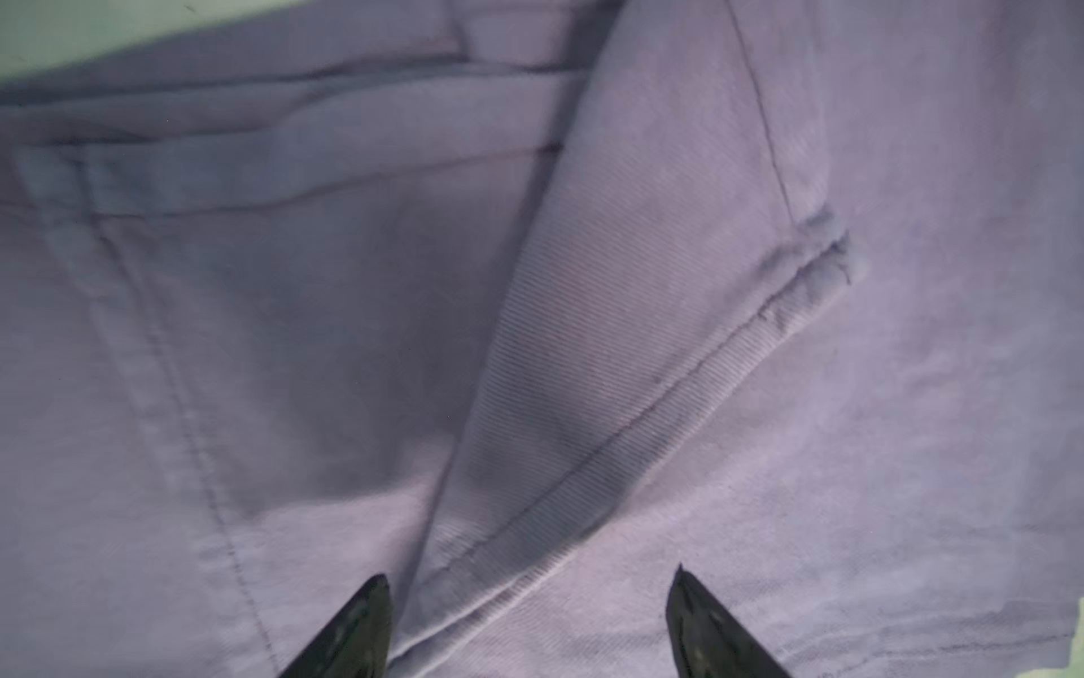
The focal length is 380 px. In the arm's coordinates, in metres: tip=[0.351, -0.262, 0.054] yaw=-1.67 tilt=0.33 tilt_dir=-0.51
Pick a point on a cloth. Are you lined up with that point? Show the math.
Cloth: pixel (423, 286)
Going straight down, the gripper lands at: (520, 509)
Error right in the picture ≈ -0.028 m
Error up in the picture ≈ 0.066 m
Picture right, in the arm's axes = (cos(yaw), sin(yaw)) = (cos(-1.67), sin(-1.67)) = (-0.099, -0.995)
Picture up, in the arm's axes = (-sin(yaw), cos(yaw)) = (0.995, -0.099)
Move = error right × picture right + error up × picture up = -0.028 × (-0.099, -0.995) + 0.066 × (0.995, -0.099) = (0.068, 0.021) m
Goal = tip + move = (0.351, -0.262) + (0.068, 0.021) = (0.419, -0.241) m
Length of the move = √(0.068² + 0.021²) = 0.071 m
Lined up (within 0.02 m)? 0.071 ≥ 0.02, so no
